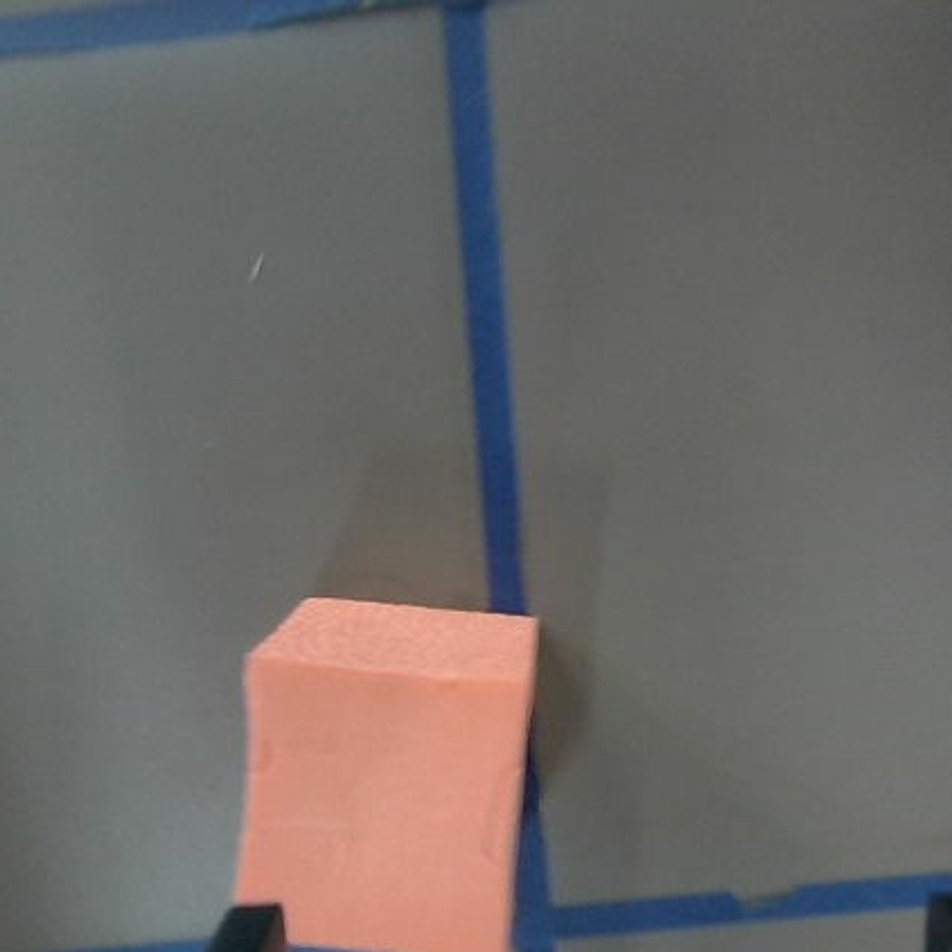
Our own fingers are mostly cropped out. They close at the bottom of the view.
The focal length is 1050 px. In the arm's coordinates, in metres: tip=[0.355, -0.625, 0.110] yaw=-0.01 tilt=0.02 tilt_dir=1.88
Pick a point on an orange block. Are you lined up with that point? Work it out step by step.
Orange block: pixel (389, 711)
Going straight down, the gripper lands at: (573, 727)
Gap right in the picture ≈ -0.039 m
Gap up in the picture ≈ 0.020 m
Picture right, in the arm's axes = (cos(yaw), sin(yaw)) = (cos(-0.01), sin(-0.01)) = (1.000, -0.010)
Picture up, in the arm's axes = (-sin(yaw), cos(yaw)) = (0.010, 1.000)
Move = gap right * picture right + gap up * picture up = -0.039 * (1.000, -0.010) + 0.020 * (0.010, 1.000) = (-0.039, 0.020) m
New position = tip + move = (0.355, -0.625) + (-0.039, 0.020) = (0.316, -0.605) m
Length of the move = sqrt((-0.039)^2 + 0.020^2) = 0.044 m
Lined up (within 0.02 m)? 0.044 >= 0.02, so no
